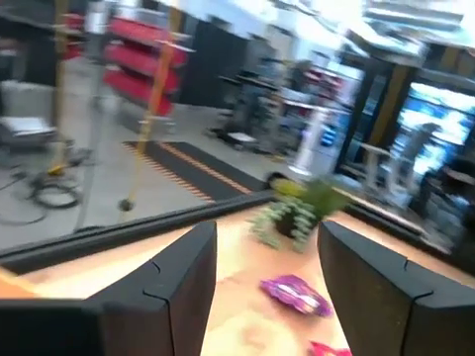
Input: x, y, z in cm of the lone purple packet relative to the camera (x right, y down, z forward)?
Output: 6.2, 13.1, 36.8
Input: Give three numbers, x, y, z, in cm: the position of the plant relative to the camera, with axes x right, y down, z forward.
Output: 9.9, 3.9, 51.0
